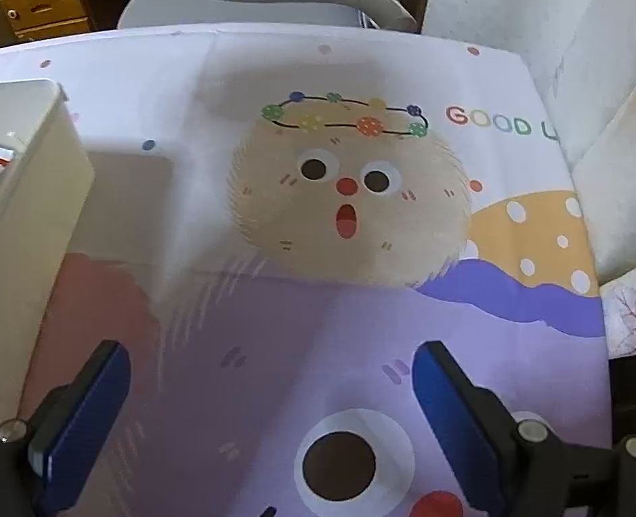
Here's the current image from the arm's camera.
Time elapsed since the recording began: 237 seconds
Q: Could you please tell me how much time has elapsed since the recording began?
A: 237 seconds have elapsed since the recording began.
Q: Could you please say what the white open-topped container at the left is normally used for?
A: It is normally used for holding or storing small items.
Q: Which sits in front relative to the camera, the white bin at (12, 253) or the spot at (414, 242)? Answer in a sentence.
A: The nearer one is the white bin at (12, 253).
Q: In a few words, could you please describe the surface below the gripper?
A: A table with a cartoon-printed cover
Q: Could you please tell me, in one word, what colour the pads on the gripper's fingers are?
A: Blue
